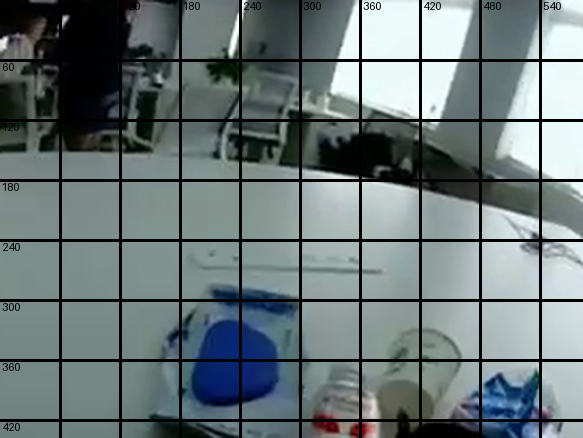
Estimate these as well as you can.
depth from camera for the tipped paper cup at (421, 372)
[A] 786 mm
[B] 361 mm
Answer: B
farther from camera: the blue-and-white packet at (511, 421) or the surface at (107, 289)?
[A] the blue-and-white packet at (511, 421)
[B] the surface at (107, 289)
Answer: B
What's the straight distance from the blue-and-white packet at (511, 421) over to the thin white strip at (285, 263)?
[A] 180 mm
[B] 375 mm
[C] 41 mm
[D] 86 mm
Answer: B
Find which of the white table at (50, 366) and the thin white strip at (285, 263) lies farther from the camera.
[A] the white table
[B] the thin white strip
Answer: B
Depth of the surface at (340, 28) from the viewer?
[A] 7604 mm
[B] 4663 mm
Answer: B
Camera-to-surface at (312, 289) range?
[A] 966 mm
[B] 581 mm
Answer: B
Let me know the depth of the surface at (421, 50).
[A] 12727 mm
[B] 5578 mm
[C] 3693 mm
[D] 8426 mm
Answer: C
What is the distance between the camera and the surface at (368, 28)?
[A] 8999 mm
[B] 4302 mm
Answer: B
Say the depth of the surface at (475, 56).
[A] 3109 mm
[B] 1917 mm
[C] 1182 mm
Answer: A
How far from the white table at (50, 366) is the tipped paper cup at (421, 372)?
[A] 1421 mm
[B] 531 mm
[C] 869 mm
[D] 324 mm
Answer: D
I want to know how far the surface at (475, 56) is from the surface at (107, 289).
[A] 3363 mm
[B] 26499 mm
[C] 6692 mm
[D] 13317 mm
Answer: A
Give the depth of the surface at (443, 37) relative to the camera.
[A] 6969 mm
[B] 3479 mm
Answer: B
